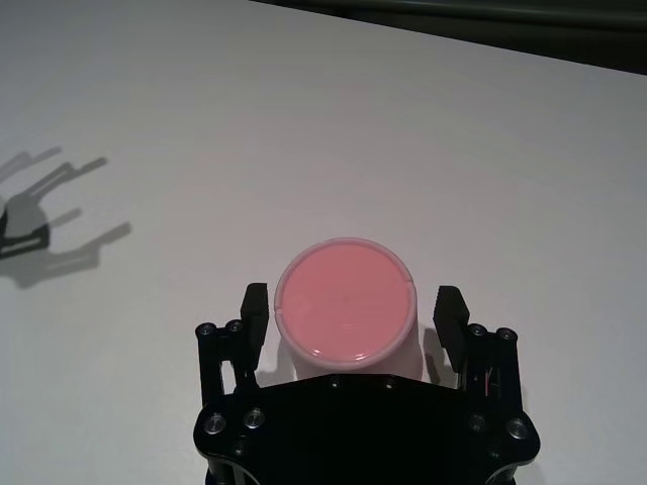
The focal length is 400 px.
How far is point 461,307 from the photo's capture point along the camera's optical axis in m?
0.161

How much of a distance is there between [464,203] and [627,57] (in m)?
0.635

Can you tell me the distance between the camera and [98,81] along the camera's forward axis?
0.390 metres

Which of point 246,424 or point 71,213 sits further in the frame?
point 71,213

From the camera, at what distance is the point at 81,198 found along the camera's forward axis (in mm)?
308

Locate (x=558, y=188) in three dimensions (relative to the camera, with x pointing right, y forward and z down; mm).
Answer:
(153, 261, -39)

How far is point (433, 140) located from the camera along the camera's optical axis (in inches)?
11.64

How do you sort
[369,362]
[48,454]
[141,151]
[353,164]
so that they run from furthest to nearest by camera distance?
[141,151] → [353,164] → [48,454] → [369,362]

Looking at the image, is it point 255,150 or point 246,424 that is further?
point 255,150

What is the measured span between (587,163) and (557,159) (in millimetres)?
19

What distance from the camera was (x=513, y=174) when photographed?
27.1 centimetres

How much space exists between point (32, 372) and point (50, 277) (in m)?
0.066

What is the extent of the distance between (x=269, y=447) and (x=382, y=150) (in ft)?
0.785

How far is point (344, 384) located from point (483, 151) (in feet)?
0.753

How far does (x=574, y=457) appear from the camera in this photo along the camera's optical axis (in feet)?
0.599

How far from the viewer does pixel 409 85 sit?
1.087 feet

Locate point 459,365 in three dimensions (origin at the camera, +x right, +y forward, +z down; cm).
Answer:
(4.9, 14.4, 4.3)

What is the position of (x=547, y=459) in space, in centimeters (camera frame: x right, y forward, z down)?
(10.3, 18.3, 9.9)

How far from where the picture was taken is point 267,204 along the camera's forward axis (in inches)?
11.13

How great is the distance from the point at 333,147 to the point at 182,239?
0.427 feet

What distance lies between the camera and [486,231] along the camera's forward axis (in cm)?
25.0

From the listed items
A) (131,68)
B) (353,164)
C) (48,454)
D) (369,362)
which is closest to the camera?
(369,362)

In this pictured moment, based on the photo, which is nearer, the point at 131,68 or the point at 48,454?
the point at 48,454
